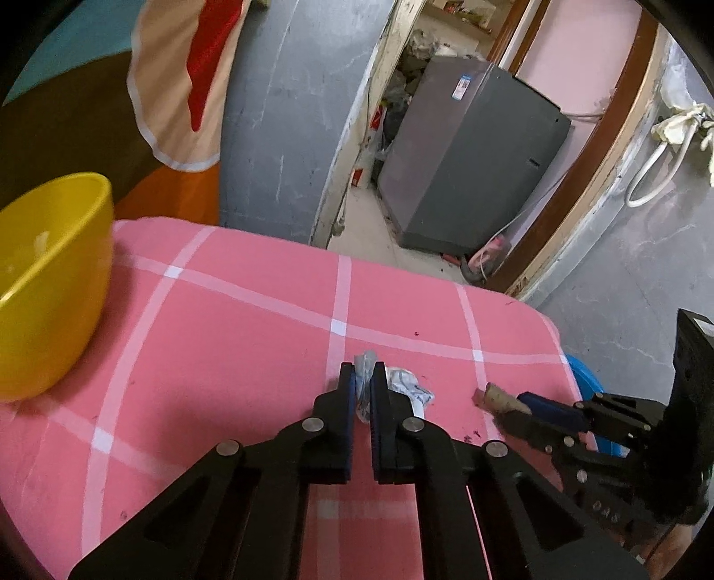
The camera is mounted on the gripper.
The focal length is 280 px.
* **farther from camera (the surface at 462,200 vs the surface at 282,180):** The surface at 462,200
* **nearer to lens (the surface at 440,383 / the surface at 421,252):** The surface at 440,383
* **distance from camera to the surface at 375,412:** 87 mm
